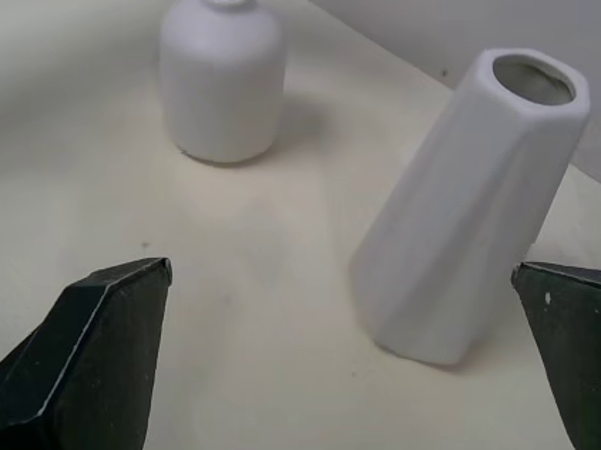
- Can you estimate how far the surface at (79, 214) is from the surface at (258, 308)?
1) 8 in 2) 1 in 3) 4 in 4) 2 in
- 3
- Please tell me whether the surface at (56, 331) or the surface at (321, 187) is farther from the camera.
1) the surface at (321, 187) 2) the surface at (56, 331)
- 1
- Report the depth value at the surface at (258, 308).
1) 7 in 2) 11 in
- 2
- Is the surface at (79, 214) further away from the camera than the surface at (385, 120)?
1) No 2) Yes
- 1
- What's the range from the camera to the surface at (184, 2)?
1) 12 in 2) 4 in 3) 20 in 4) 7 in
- 1
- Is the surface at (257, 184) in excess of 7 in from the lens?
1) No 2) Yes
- 2
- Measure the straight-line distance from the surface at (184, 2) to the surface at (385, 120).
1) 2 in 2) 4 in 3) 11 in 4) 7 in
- 4
